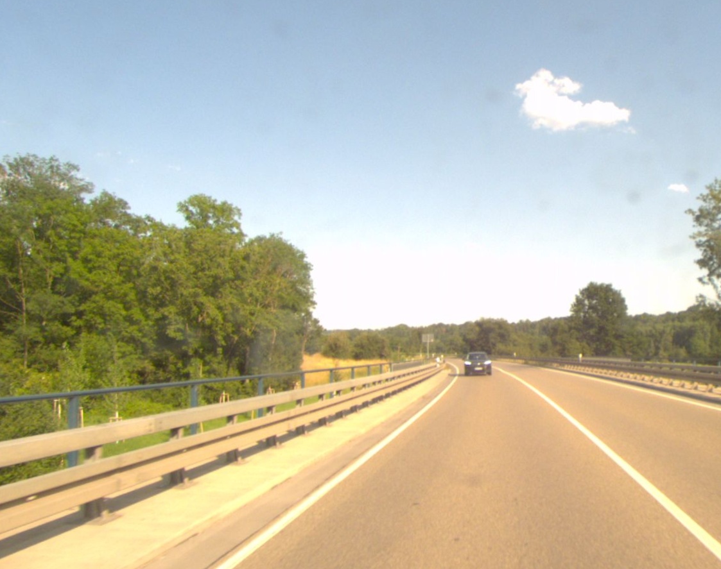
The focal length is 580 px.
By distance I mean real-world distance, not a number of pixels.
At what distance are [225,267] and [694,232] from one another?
41.8 meters

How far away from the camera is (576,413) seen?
1373cm

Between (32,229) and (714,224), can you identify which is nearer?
(714,224)

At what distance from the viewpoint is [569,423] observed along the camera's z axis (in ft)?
39.4

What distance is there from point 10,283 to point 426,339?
34289mm

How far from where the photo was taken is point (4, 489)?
4709 mm

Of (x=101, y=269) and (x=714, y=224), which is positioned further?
(x=101, y=269)

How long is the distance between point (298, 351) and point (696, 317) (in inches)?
1829

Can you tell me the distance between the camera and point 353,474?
328 inches

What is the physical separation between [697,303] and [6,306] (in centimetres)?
6007

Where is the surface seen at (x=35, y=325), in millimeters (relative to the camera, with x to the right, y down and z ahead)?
(-24214, 3741, 53687)

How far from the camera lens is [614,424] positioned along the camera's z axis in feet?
37.2

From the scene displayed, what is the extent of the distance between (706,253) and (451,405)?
1478 inches

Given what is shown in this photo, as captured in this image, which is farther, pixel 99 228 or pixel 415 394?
pixel 99 228

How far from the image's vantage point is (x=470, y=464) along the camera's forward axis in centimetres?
833

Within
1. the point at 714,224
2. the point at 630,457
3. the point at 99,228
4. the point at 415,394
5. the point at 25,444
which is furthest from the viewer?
the point at 99,228

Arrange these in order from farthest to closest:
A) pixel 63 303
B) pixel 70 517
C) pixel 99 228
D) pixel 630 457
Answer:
pixel 99 228 → pixel 63 303 → pixel 630 457 → pixel 70 517

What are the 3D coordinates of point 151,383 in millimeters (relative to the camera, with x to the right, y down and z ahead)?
(-19045, 9947, 62660)

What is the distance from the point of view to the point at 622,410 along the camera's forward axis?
45.4ft

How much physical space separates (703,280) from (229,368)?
40737 mm

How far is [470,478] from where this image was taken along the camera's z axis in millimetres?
7359

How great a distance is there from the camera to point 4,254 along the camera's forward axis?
63107 millimetres

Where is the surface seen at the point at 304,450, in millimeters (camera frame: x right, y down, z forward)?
(-809, 2736, 9810)
